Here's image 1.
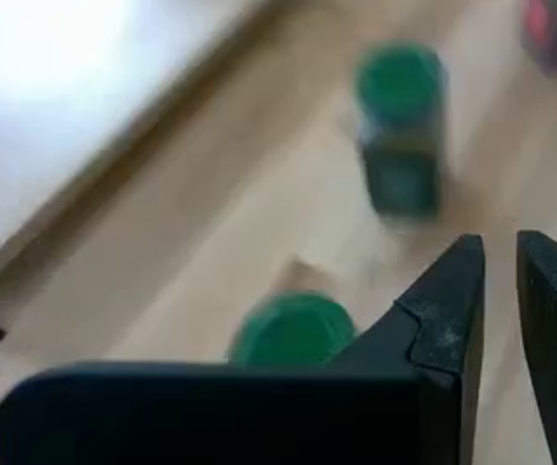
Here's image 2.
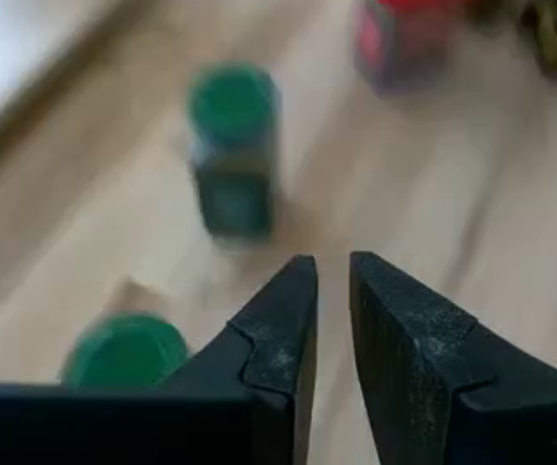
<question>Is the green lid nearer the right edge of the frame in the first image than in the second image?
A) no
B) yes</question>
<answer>B</answer>
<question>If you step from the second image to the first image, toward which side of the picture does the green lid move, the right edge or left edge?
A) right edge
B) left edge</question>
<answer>A</answer>
